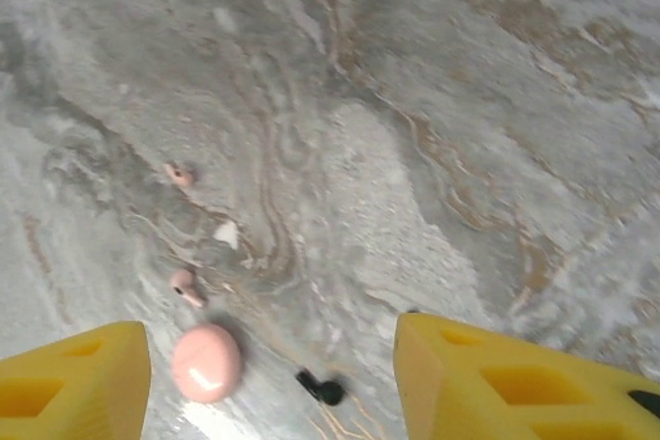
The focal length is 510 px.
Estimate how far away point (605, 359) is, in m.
0.250
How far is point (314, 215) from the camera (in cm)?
34.3
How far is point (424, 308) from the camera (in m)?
0.295
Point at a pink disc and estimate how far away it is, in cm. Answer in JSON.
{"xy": [204, 363], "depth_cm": 32.8}
